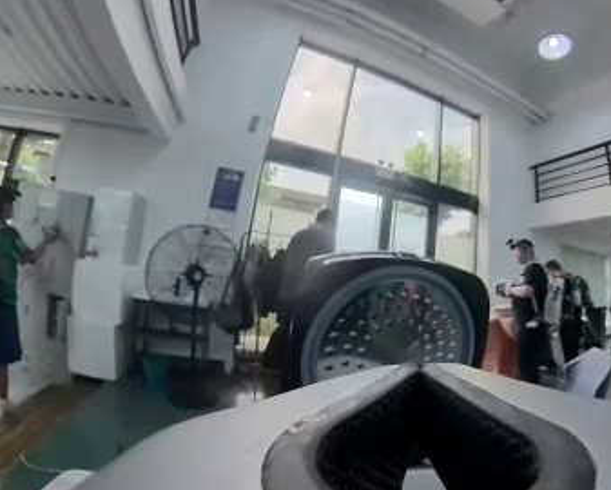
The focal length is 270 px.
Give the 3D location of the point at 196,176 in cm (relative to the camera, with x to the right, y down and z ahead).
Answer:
(-120.1, -70.8, 307.3)

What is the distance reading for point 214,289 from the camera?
9.812 feet

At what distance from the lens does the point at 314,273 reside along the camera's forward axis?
29.5 cm

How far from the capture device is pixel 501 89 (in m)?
3.625

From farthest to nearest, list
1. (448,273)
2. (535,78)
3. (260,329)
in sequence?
(535,78) → (260,329) → (448,273)

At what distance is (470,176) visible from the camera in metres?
4.196

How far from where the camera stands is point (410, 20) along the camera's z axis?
3.505m

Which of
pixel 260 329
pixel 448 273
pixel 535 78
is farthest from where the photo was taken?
pixel 535 78

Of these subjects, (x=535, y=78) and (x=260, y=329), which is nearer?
(x=260, y=329)

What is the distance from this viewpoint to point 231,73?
10.560 feet

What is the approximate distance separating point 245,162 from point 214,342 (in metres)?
1.955

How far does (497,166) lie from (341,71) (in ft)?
10.381

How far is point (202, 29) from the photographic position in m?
3.139

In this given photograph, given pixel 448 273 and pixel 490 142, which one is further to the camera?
pixel 490 142

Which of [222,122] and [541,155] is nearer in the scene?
[222,122]

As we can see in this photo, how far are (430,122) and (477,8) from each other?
6.576 feet

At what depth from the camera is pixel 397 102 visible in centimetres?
395.4

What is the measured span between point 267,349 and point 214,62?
334.8cm

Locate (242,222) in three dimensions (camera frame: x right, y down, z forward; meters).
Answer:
(-0.696, -0.241, 3.150)

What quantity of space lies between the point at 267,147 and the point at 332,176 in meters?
0.911

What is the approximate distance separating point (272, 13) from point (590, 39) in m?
5.453

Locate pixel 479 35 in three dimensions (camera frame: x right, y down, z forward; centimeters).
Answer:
(280.1, -390.1, 347.5)

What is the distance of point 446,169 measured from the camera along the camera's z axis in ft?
13.383
